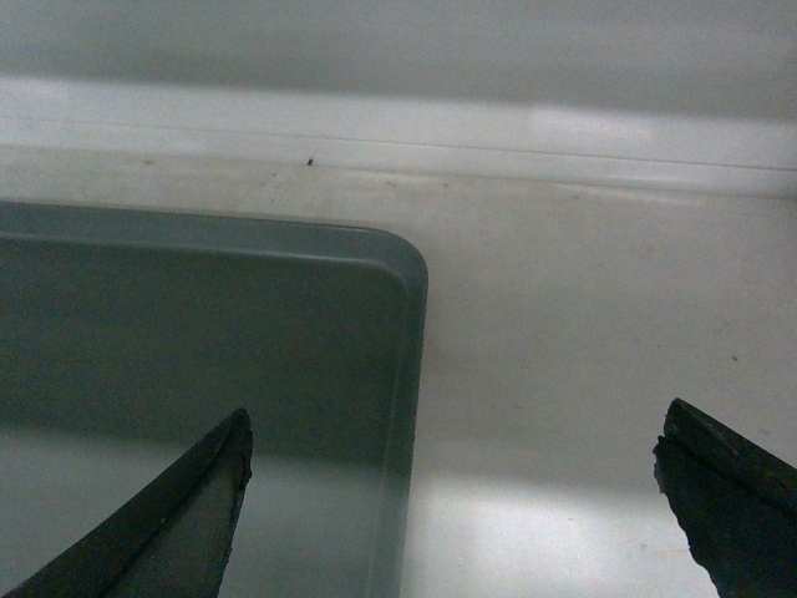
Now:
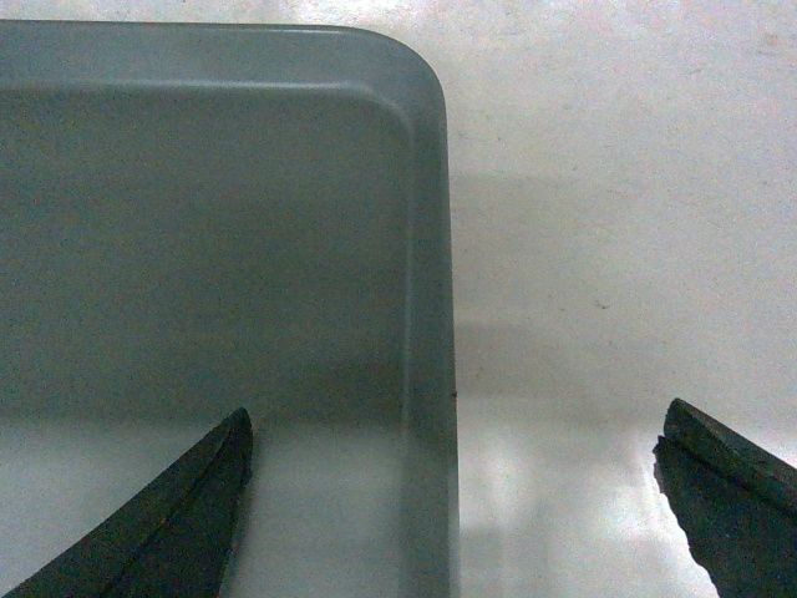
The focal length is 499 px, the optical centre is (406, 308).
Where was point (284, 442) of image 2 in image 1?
[312, 465]
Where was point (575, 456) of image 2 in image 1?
[489, 493]
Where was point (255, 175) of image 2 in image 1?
[309, 311]
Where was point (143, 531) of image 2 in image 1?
on the gripper
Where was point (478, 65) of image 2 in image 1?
[457, 253]
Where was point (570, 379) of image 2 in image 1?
[492, 447]
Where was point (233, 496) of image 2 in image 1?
on the gripper
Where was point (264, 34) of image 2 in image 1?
[324, 229]
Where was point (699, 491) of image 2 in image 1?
on the gripper
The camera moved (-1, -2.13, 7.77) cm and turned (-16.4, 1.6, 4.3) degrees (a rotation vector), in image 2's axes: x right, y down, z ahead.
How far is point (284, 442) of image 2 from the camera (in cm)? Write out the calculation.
Match in image 1: (312, 465)
Lens distortion: small
Without the rotation = (312, 465) rotated by (16.4, -1.6, -4.3) degrees = (309, 325)
Parallax in y = 325 - 442 = -117 px
Pixels from centre = 325 - 308 = 17 px
Depth = (focal length * move down - pixels from centre * move ahead) / parallax = (499 * (-2.13) - 17 * 7.77) / (-117) = (-1062.87 - 132.09) / (-117) = -1194.96 / (-117) = 10.2 cm
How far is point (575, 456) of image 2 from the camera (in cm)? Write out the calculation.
Match in image 1: (489, 493)
Lens distortion: small
Without the rotation = (489, 493) rotated by (16.4, -1.6, -4.3) degrees = (478, 336)
Parallax in y = 336 - 456 = -120 px
Pixels from centre = 336 - 308 = 28 px
Depth = (focal length * move down - pixels from centre * move ahead) / parallax = (499 * (-2.13) - 28 * 7.77) / (-120) = (-1062.87 - 217.56) / (-120) = -1280.43 / (-120) = 10.7 cm
